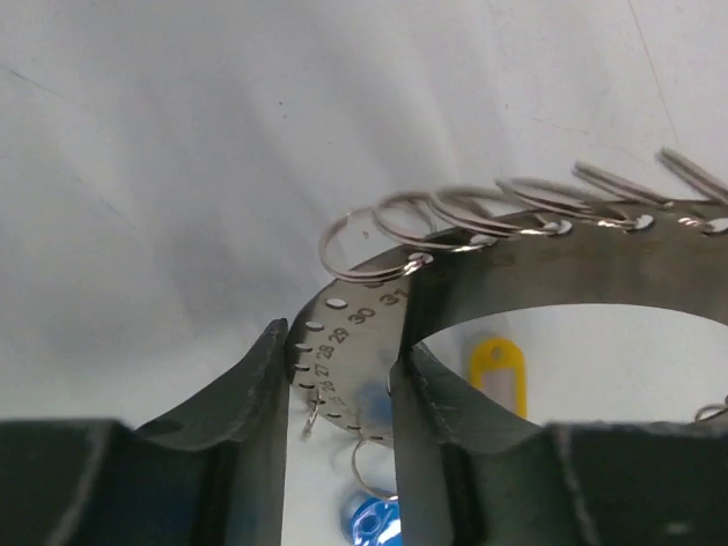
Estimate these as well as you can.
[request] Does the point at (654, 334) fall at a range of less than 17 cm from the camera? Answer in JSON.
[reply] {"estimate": false}
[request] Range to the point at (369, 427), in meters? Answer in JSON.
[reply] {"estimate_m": 0.151}
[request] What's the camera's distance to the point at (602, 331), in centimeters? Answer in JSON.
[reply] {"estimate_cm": 21.7}
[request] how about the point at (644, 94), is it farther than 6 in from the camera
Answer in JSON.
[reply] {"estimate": true}
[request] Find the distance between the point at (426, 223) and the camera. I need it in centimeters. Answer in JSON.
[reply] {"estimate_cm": 18.1}
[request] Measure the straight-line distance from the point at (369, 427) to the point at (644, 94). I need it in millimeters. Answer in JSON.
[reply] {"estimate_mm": 188}
